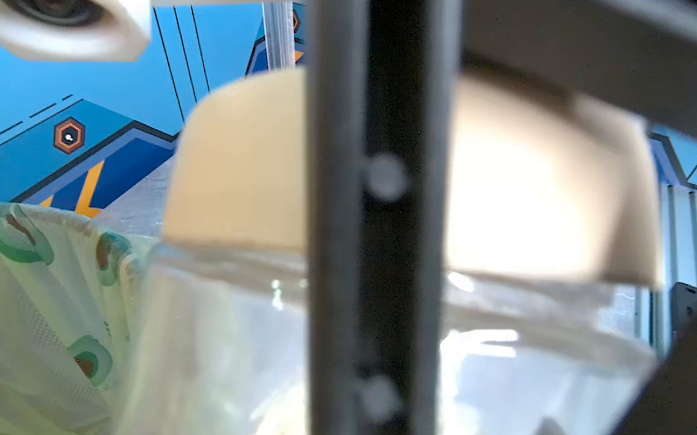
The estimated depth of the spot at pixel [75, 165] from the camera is 58.1 cm.
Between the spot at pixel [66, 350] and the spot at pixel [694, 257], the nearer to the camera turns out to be the spot at pixel [66, 350].
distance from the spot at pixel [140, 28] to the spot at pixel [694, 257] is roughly 72.9 cm
